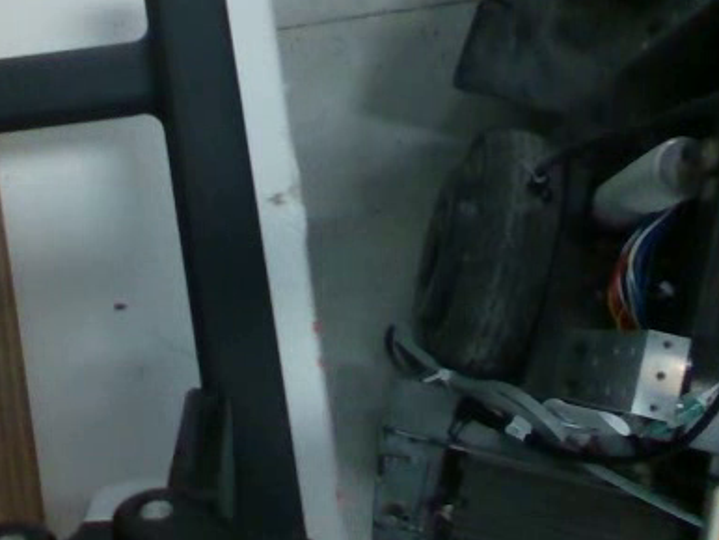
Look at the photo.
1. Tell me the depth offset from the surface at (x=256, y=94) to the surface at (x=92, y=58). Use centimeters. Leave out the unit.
-5.3
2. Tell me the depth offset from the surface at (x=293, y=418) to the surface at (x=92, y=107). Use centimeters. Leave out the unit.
-5.0
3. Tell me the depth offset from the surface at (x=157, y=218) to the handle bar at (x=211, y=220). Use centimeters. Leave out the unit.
-5.2
